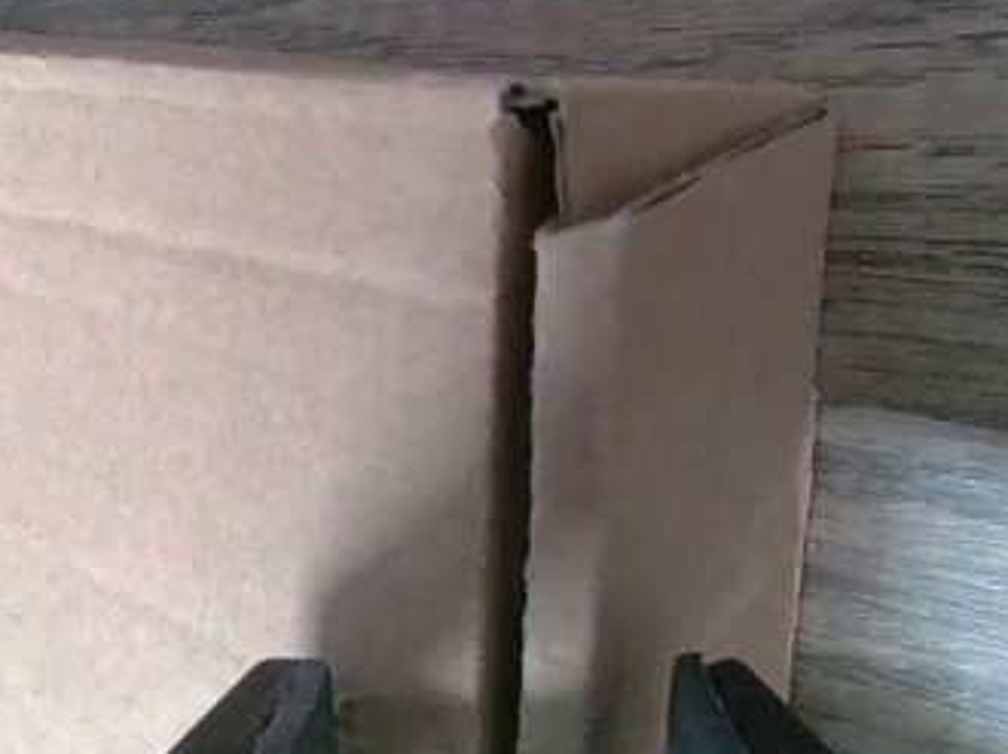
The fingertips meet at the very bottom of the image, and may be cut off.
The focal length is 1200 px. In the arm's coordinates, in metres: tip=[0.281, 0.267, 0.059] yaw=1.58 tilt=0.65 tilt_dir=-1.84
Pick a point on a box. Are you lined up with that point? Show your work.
Box: pixel (41, 383)
Spot straight below the gripper: (499, 729)
Gap right in the picture ≈ -0.047 m
Gap up in the picture ≈ 0.021 m
Picture right, in the arm's axes = (cos(yaw), sin(yaw)) = (cos(1.58), sin(1.58)) = (-0.009, 1.000)
Picture up, in the arm's axes = (-sin(yaw), cos(yaw)) = (-1.000, -0.009)
Move = gap right × picture right + gap up × picture up = -0.047 × (-0.009, 1.000) + 0.021 × (-1.000, -0.009) = (-0.021, -0.047) m
Goal = tip + move = (0.281, 0.267) + (-0.021, -0.047) = (0.260, 0.220) m
Length of the move = √((-0.021)² + (-0.047)²) = 0.051 m
Lined up (within 0.02 m)? 0.051 ≥ 0.02, so no
